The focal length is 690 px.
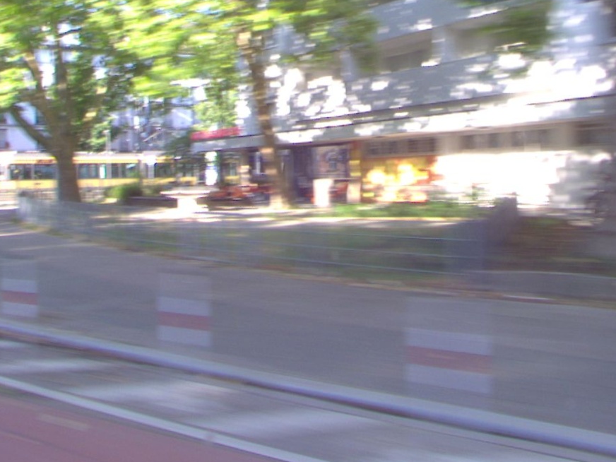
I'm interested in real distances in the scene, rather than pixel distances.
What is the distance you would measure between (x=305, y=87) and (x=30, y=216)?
57.4 ft

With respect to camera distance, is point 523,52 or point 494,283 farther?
point 523,52

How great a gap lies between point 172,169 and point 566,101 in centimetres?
2803

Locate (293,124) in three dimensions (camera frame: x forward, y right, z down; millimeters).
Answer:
(34598, -724, -5136)

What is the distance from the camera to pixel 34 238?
55.2 feet

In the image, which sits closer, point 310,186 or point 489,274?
point 489,274

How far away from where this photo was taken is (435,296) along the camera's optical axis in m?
8.32

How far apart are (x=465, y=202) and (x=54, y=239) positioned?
471 inches

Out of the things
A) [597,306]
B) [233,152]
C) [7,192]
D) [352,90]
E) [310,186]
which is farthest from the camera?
[7,192]

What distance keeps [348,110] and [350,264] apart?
20.6 m

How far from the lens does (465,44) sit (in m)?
26.3

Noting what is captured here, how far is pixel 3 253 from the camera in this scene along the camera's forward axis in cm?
1356

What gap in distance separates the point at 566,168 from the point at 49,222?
622 inches

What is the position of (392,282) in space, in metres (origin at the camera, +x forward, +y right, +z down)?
(9.08, 1.10, 0.64)

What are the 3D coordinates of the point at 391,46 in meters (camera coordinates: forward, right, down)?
(29.12, 3.56, -7.58)

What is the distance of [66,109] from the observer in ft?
93.7

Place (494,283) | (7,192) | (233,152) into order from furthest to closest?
(7,192)
(233,152)
(494,283)

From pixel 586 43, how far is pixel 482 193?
5854 mm

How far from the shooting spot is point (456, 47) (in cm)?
2602

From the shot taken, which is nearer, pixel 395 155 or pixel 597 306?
pixel 597 306

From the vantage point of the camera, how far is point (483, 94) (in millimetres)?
24277

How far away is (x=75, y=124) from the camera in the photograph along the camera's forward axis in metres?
28.8

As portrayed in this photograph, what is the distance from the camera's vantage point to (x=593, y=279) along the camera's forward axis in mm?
7354
